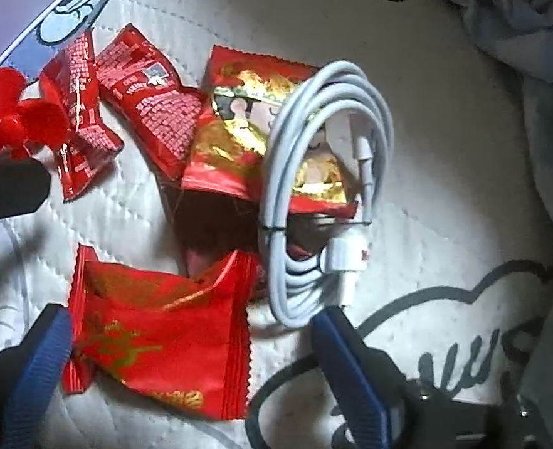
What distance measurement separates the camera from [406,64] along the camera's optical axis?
142mm

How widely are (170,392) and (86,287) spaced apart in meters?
0.05

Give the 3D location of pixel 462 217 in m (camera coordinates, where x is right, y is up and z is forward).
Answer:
(0.067, 0.001, 0.126)

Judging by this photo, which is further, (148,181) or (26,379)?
(148,181)

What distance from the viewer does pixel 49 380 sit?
82 mm

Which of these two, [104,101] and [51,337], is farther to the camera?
[104,101]

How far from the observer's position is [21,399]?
0.07 m

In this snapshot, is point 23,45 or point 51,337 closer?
point 51,337

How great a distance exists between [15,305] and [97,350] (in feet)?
0.17

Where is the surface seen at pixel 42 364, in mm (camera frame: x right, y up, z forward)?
(-56, -37, 79)

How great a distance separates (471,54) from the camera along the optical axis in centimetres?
14.3

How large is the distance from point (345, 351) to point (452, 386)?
53mm

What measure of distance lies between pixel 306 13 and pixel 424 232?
102 mm

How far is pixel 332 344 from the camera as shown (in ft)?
0.33

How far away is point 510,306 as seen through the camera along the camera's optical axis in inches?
4.62

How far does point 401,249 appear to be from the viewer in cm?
12.5

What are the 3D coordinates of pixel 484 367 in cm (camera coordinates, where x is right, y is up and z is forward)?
(7.5, -5.0, 11.5)

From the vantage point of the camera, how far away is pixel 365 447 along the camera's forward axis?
0.08 m

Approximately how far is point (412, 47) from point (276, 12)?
0.200ft

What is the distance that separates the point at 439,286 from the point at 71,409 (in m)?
0.14

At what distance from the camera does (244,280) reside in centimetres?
11.3
